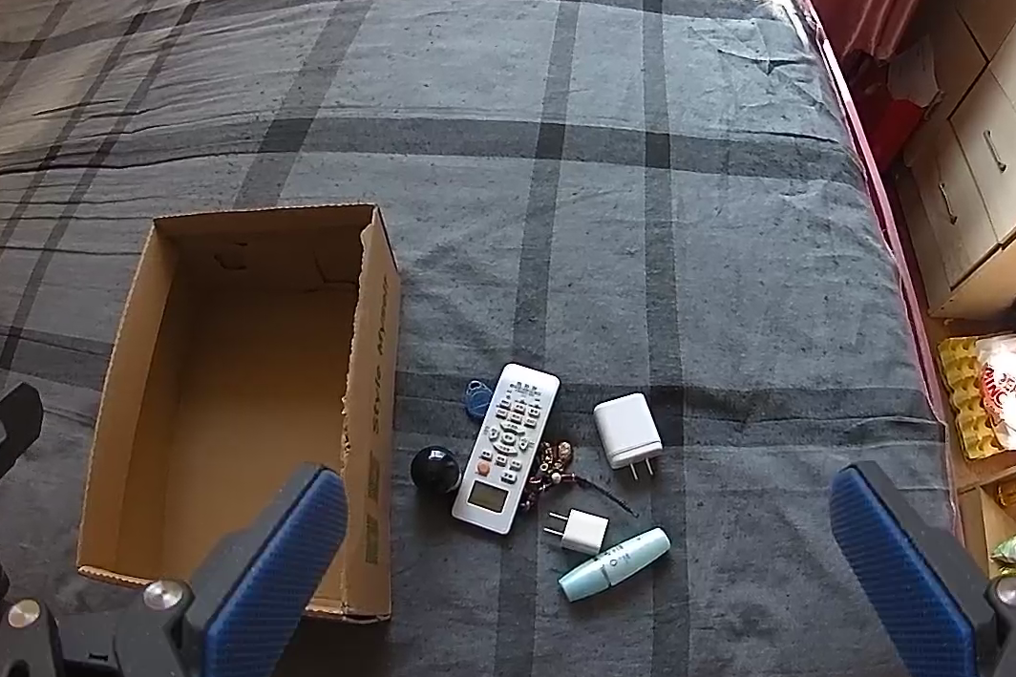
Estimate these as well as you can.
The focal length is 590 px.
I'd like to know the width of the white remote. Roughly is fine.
5 cm
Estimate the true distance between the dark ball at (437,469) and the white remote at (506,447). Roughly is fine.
6 cm
